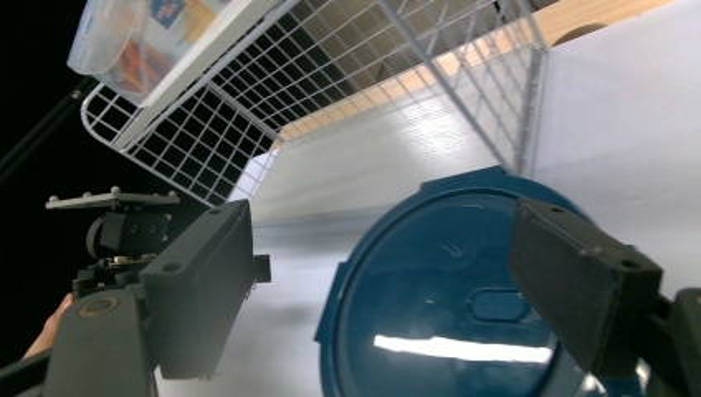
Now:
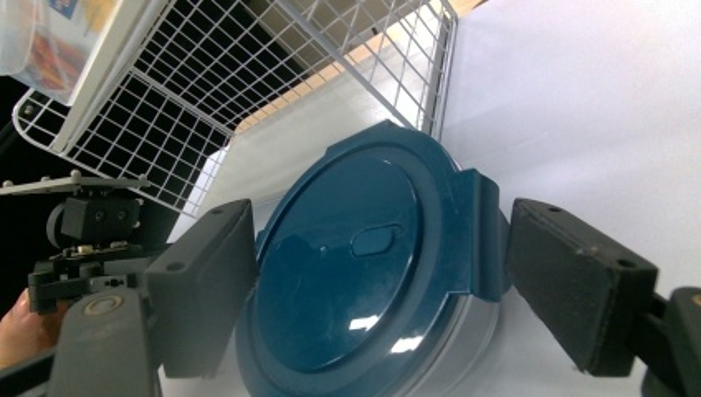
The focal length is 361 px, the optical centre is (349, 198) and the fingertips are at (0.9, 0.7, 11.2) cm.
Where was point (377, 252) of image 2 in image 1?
[506, 319]
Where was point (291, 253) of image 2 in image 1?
[387, 298]
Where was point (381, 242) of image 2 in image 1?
[510, 309]
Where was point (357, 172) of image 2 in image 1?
[466, 220]
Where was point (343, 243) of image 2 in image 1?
[457, 301]
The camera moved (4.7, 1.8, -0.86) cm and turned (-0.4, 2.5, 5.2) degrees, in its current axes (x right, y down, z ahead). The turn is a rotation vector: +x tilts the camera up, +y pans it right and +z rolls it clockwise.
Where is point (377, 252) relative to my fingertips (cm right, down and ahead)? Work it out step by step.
Same point in image 1: (506, 319)
Lens distortion: small
Without the rotation = (506, 319) rotated by (0.4, -2.5, -5.2) degrees = (497, 300)
Disparity in x = 497 - 377 = 120 px
Pixels from centre = 497 - 349 = 148 px
Depth = (focal length * move right - pixels from centre * move ahead) / disparity = (361 * 4.7 - 148 * (-0.86)) / 120 = (1696.7 - (-127.28)) / 120 = 1823.98 / 120 = 15.2 cm
Right of the camera = (x - centre x) * depth / focal length = (377 - 349) * 15.2 / 361 = 1.2 cm
Down from the camera = (y - centre y) * depth / focal length = (252 - 198) * 15.2 / 361 = 2.3 cm
Offset = (right, down, depth) - fingertips = (1.2, 2.3, 15.2) - (0.9, 0.7, 11.2) = (0.3, 1.6, 4.0) cm
If I closed now, would that point be between the fingertips? no
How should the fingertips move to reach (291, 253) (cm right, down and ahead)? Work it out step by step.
Same point in image 1: (387, 298)
Lens distortion: small
Without the rotation = (387, 298) rotated by (0.4, -2.5, -5.2) degrees = (380, 292)
Disparity in x = 380 - 291 = 89 px
Pixels from centre = 380 - 349 = 31 px
Depth = (focal length * move right - pixels from centre * move ahead) / disparity = (361 * 4.7 - 31 * (-0.86)) / 89 = (1696.7 - (-26.66)) / 89 = 1723.36 / 89 = 19.4 cm
Right of the camera = (x - centre x) * depth / focal length = (291 - 349) * 19.4 / 361 = -3.1 cm
Down from the camera = (y - centre y) * depth / focal length = (253 - 198) * 19.4 / 361 = 3.0 cm
Offset = (right, down, depth) - fingertips = (-3.1, 3.0, 19.4) - (0.9, 0.7, 11.2) = (-4.0, 2.3, 8.2) cm
If I closed now, would that point be between the fingertips? no
